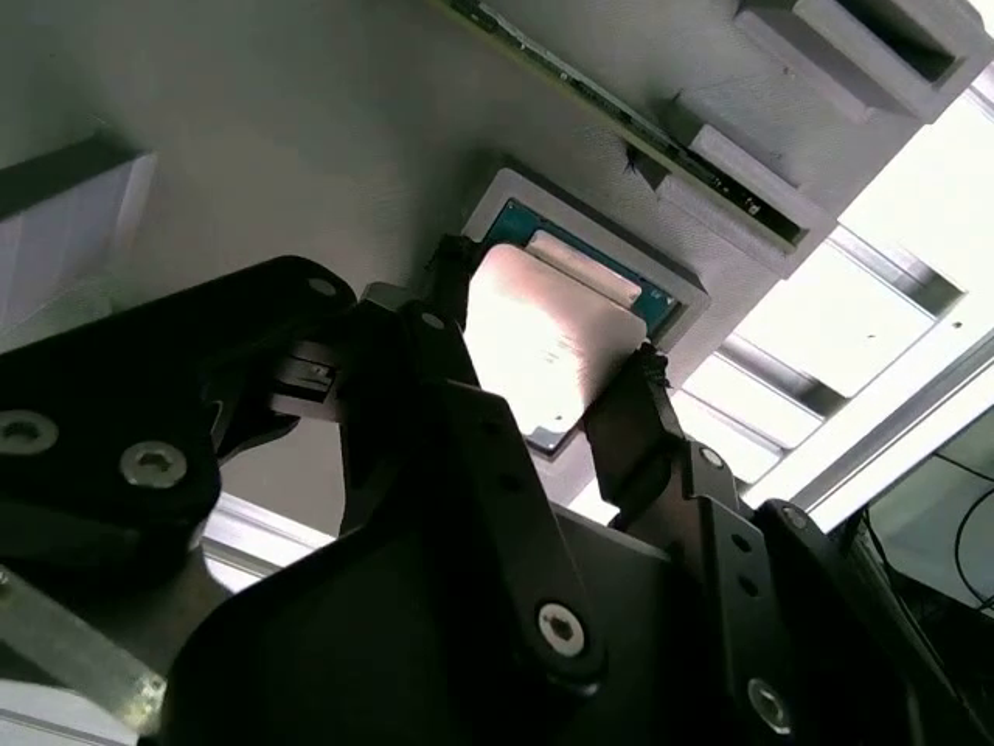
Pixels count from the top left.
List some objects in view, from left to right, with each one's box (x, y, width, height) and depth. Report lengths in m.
gray plastic block: [632, 155, 194, 123], 0.121 m
gray plastic block: [663, 101, 173, 176], 0.113 m
gray plastic block: [736, 0, 258, 123], 0.108 m

